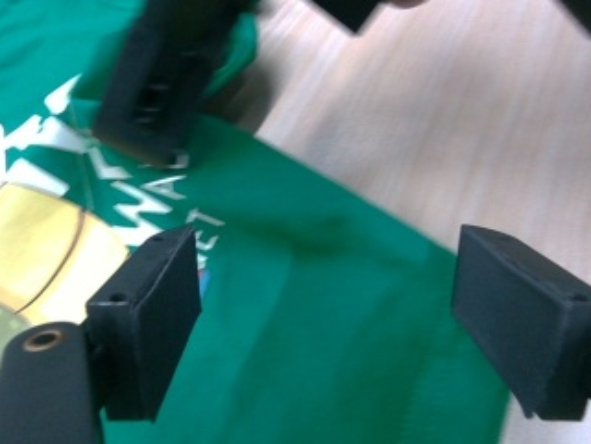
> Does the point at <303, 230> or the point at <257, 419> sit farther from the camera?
the point at <303, 230>
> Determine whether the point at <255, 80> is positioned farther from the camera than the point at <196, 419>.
yes
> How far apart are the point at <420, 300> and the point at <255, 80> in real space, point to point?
13.7 cm
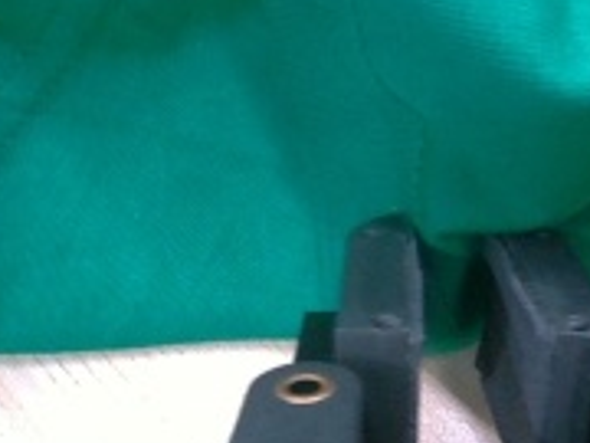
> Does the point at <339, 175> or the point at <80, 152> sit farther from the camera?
the point at <80, 152>
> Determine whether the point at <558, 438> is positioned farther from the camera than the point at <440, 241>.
no
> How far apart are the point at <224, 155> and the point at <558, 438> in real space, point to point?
7.2 cm
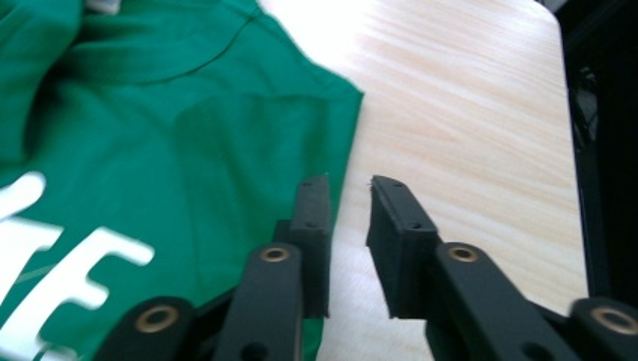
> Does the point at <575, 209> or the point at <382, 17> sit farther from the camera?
the point at <382, 17>
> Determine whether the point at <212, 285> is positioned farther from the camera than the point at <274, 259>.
yes
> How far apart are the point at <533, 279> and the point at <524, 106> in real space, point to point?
11.7 cm
